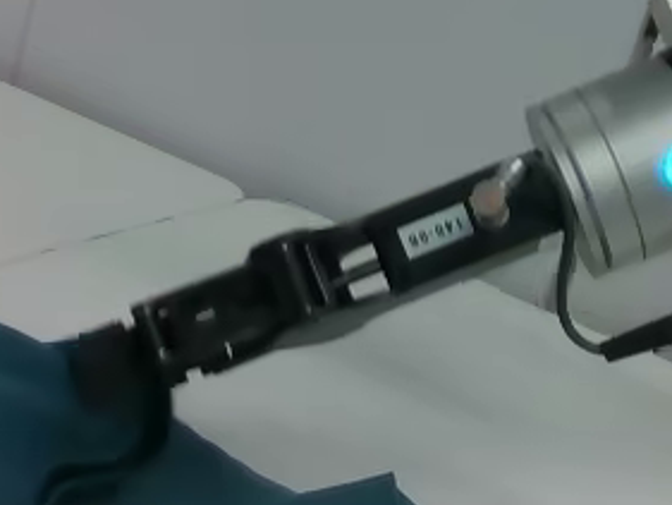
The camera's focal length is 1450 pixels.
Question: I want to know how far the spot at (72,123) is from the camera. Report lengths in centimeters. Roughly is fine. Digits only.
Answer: 89

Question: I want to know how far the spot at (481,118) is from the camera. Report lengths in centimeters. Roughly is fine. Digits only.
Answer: 82

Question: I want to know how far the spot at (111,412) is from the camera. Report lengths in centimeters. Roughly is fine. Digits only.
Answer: 48

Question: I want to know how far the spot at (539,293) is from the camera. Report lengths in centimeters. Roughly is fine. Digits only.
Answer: 82

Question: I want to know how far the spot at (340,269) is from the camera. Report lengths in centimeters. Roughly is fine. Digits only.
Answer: 45

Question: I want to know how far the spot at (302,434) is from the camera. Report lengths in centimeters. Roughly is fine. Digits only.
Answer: 57

